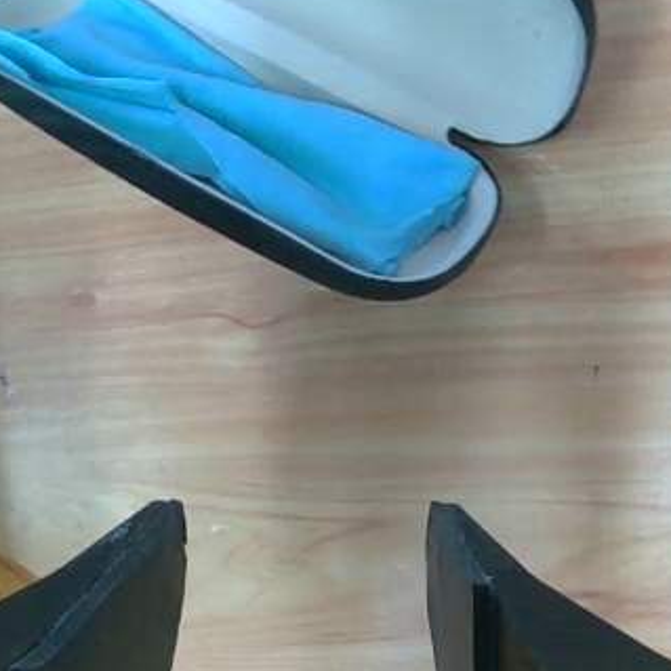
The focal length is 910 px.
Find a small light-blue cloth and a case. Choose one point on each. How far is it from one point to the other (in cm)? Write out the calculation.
Small light-blue cloth: at (356, 184), depth: about 23.4 cm
Case: at (404, 11), depth: about 23.5 cm
Offset across the image: about 4.7 cm
Depth offset = 23.5 - 23.4 = 0.1 cm
Distance = sqrt(offset across the image^2 + depth offset^2) = sqrt(4.7^2 + 0.1^2) = 4.7 cm
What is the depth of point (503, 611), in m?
0.10
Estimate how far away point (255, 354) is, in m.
0.27
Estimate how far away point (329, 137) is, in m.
0.24
